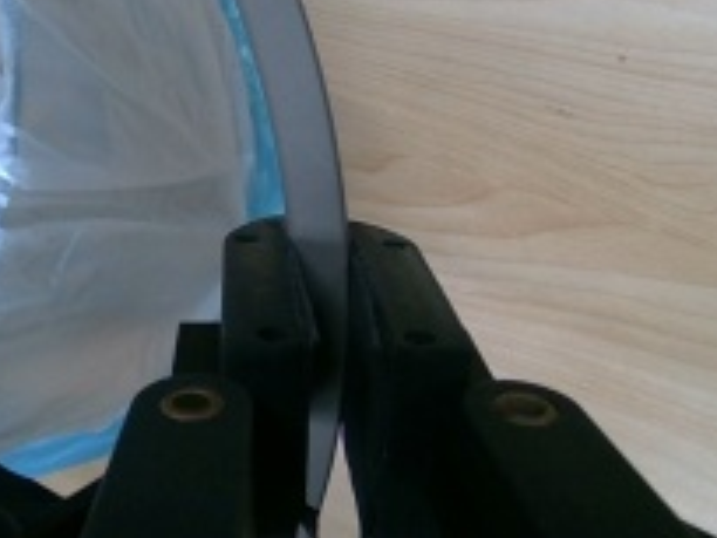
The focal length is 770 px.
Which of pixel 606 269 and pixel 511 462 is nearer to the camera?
pixel 511 462

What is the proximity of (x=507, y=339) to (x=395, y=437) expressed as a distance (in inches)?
12.62

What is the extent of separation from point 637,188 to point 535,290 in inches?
2.57

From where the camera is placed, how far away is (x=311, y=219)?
94 mm

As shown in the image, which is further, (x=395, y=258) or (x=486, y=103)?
(x=486, y=103)

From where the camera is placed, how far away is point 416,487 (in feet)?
0.263

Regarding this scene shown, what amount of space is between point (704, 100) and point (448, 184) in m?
0.117

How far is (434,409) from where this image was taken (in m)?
0.078

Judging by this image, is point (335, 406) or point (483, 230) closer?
point (335, 406)

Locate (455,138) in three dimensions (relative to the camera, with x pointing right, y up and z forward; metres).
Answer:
(0.047, 0.065, 0.389)

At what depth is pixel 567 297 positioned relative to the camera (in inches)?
15.02

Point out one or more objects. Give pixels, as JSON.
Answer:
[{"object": "thin ring", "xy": [279, 75]}]

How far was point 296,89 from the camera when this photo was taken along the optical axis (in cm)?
8.8

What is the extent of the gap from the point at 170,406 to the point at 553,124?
33.5cm

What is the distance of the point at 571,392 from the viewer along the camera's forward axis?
385 mm

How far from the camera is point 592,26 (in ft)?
1.206

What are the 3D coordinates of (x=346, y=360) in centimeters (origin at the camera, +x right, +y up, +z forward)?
(-0.2, -1.1, 9.5)

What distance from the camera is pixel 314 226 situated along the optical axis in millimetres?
95
